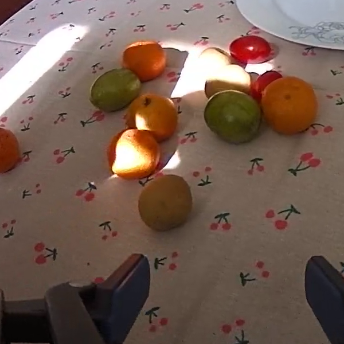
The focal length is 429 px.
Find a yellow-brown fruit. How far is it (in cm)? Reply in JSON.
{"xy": [166, 201], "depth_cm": 20.9}
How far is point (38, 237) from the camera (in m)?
0.227
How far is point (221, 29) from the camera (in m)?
0.341
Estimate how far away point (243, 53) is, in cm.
29.7
